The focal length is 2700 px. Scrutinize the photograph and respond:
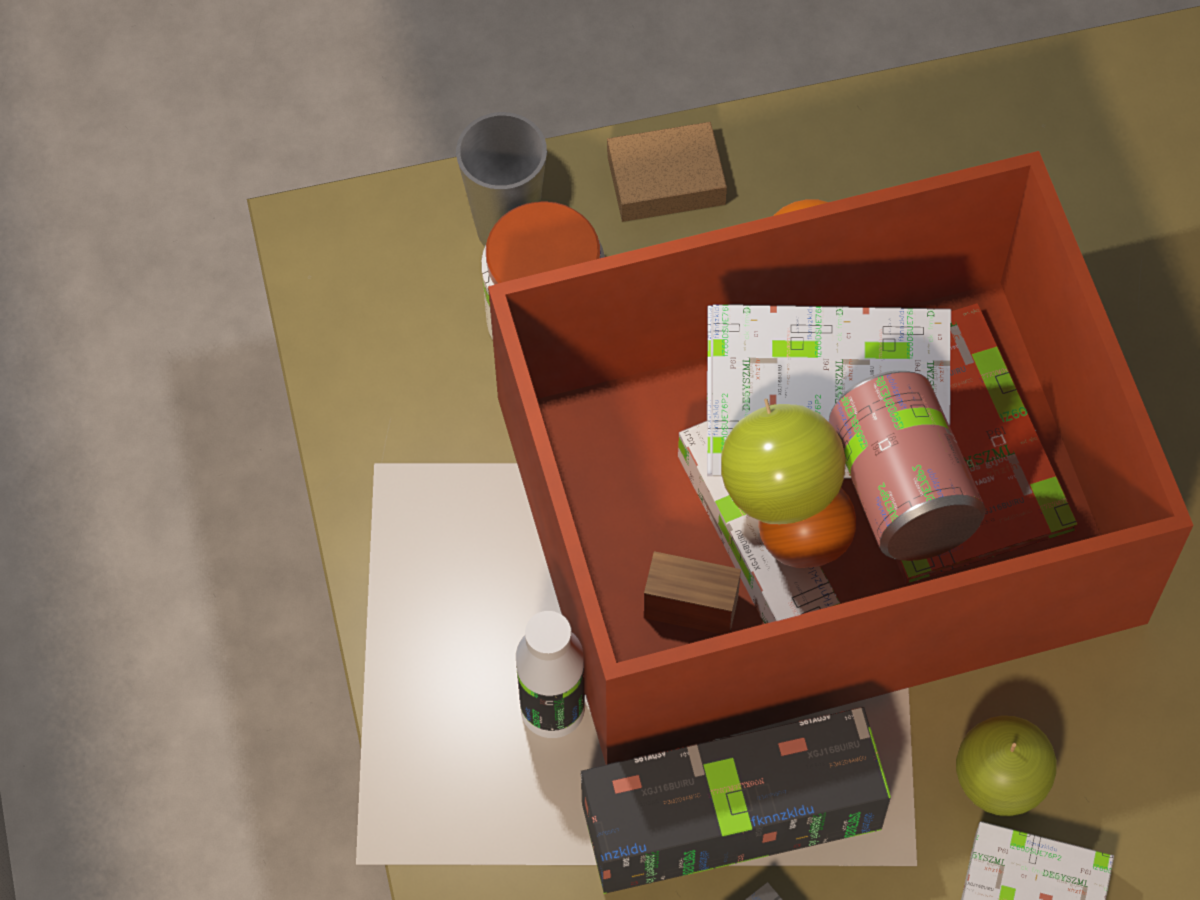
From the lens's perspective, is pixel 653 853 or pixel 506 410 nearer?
pixel 653 853

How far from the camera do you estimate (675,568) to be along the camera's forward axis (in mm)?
1890

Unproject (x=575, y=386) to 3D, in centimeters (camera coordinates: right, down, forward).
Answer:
(-1.8, -4.7, 200.0)

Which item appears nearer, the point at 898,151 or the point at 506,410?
the point at 506,410

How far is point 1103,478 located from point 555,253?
42.1 cm

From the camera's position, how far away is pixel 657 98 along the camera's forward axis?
2.863 meters

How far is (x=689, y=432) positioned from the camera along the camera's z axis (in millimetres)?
1942

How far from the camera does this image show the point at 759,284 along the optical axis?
1937 millimetres

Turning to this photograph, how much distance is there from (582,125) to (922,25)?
38.6cm

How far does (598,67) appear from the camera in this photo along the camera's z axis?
2.880 metres

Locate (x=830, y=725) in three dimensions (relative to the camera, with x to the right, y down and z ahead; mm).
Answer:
(155, 185, 1815)

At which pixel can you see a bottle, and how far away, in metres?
(550,676), 1.791 metres

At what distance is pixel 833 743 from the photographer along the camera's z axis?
1809 millimetres

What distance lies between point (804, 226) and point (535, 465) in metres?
0.253

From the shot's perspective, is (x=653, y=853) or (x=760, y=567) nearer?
(x=653, y=853)

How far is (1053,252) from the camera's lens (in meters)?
1.890

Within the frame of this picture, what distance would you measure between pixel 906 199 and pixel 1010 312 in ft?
0.613

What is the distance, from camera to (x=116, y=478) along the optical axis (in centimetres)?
267.1

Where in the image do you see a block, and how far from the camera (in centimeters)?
[691, 593], 188.1 centimeters
